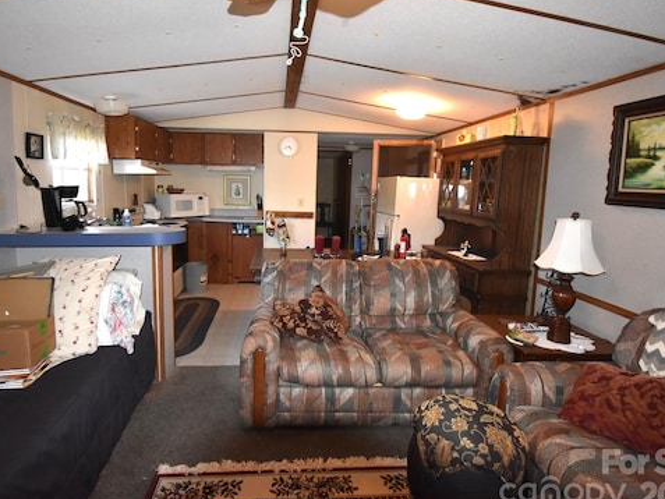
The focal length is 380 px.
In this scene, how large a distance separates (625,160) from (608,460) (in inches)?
67.8

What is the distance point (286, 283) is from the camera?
2823mm

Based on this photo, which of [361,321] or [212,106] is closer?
[361,321]

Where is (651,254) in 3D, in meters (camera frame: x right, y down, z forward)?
(1.77, 0.02, 2.33)

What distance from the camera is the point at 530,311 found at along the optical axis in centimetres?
334

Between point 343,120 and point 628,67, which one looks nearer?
point 628,67

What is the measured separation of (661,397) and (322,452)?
157 centimetres

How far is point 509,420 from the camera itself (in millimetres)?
1815

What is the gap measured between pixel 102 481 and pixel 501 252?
120 inches

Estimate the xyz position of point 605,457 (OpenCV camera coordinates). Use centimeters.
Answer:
(106, 82, 165)

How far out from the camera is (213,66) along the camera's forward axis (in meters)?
2.86

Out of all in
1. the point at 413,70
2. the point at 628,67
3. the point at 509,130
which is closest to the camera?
the point at 628,67

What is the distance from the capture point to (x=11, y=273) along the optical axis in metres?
2.17

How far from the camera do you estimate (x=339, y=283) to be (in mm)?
2888

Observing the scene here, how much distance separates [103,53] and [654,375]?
3425mm

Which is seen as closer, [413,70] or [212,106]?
[413,70]

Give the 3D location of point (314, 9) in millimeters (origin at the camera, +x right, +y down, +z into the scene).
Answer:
(-103, -1286, 2000)

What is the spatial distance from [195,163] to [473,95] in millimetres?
3876

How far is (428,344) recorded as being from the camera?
8.50ft

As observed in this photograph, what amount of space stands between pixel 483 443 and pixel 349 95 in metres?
3.34

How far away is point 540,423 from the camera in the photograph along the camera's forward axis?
6.19ft

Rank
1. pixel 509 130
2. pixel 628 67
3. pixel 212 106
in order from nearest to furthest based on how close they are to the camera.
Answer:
pixel 628 67 < pixel 509 130 < pixel 212 106

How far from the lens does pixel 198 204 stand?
557cm
